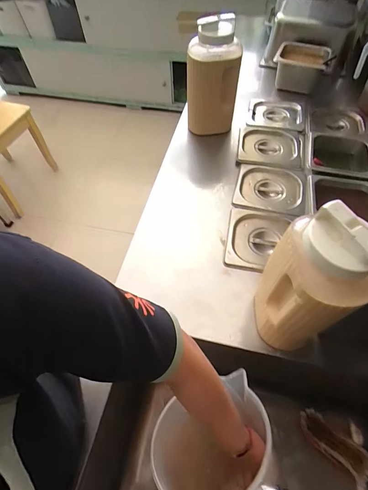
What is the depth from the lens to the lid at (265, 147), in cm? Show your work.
Opposite edges: (237, 144), (302, 150)
Actual span parallel to the image plane ≈ 18.5 cm
Apparent span = √((302 - 237)² + (150 - 144)²) = 65 px
Focal length ≈ 280 px
Depth = focal length · actual span / apparent span = 280 · 18.5 / 65 = 79.7 cm
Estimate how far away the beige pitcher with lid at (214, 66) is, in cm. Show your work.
Opposite edges: (214, 14), (214, 135)
Actual span parallel to the image plane ≈ 32.6 cm
Apparent span = 135 - 14 = 121 px
Depth = focal length · actual span / apparent span = 280 · 32.6 / 121 = 75.4 cm
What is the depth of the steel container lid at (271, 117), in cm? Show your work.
Opposite edges: (246, 119), (304, 126)
Actual span parallel to the image plane ≈ 19.0 cm
Apparent span = √((304 - 246)² + (126 - 119)²) = 58 px
Depth = focal length · actual span / apparent span = 280 · 19.0 / 58 = 91.7 cm
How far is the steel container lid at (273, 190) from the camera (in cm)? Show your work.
Opposite edges: (236, 184), (305, 195)
Actual span parallel to the image plane ≈ 17.8 cm
Apparent span = √((305 - 236)² + (195 - 184)²) = 70 px
Depth = focal length · actual span / apparent span = 280 · 17.8 / 70 = 71.2 cm
